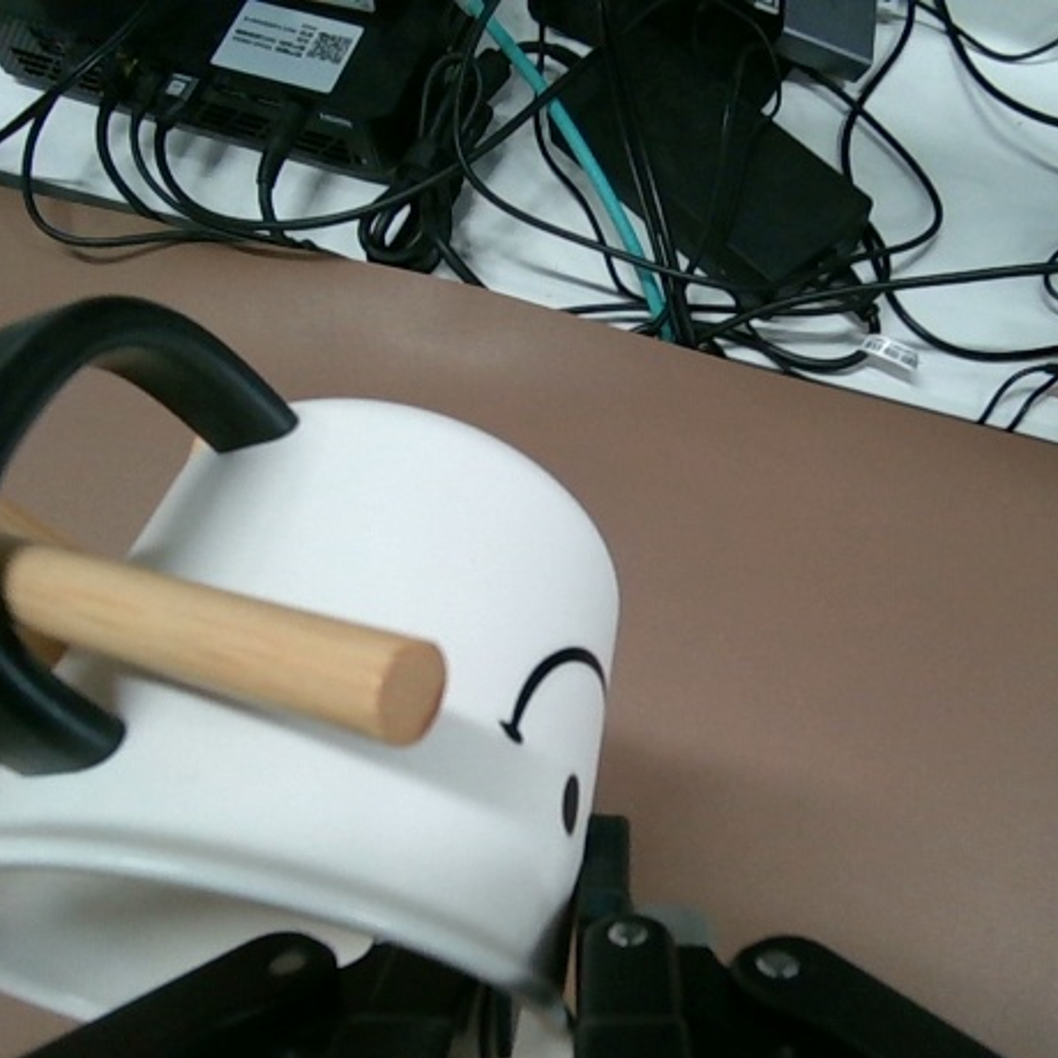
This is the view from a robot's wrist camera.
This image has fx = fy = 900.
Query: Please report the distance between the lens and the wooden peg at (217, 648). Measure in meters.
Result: Approx. 0.097m.
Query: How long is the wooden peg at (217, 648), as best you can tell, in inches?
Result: Approx. 2.0in.
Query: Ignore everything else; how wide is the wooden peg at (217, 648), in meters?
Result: Approx. 0.011m.
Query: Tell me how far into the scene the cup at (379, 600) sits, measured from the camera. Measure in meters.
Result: Approx. 0.126m.
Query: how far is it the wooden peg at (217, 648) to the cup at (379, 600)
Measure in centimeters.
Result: Approx. 3.1cm.
